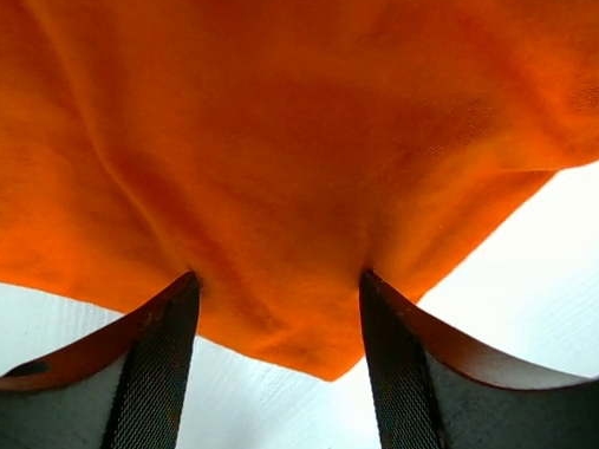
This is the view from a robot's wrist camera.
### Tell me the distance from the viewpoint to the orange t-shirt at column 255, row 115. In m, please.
0.110 m

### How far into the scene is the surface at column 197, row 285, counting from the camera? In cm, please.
14.6 cm

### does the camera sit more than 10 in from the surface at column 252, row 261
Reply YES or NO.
NO

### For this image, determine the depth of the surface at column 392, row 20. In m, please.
0.091 m

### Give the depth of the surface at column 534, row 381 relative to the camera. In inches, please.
2.5 in

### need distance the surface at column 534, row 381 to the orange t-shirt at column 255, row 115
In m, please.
0.079 m

